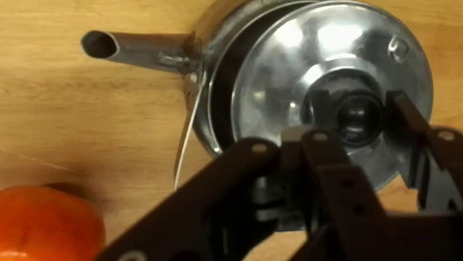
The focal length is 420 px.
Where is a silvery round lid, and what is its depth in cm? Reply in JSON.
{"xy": [336, 48], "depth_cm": 17.7}
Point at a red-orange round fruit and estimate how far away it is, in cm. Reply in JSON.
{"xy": [29, 232], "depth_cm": 19.3}
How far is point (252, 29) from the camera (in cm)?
18.3
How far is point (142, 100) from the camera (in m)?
0.26
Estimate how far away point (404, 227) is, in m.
0.09
